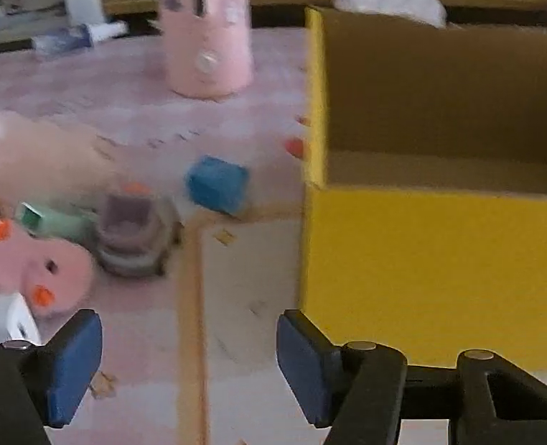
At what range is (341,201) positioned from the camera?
0.198 m

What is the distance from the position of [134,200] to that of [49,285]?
7.2 centimetres

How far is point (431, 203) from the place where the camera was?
0.195m

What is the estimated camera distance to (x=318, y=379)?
9.7 centimetres

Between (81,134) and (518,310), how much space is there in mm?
288

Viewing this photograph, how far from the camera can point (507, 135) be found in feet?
1.323

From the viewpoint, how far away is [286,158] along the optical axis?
0.422m

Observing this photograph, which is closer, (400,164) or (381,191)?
(381,191)

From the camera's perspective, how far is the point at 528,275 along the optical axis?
215mm

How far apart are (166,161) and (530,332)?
11.64 inches

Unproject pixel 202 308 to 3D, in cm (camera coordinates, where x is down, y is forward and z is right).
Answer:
(4.9, 30.4, -4.0)

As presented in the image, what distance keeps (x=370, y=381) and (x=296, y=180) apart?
1.047 feet

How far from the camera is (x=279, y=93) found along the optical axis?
20.05 inches

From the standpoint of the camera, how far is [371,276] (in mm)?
222

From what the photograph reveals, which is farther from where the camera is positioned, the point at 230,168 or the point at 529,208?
the point at 230,168

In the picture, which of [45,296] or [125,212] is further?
[125,212]

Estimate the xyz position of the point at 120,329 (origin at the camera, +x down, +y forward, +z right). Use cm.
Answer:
(6.1, 28.9, -8.5)

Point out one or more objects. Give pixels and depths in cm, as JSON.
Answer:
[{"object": "yellow box", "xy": [514, 270], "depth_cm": 21.4}]
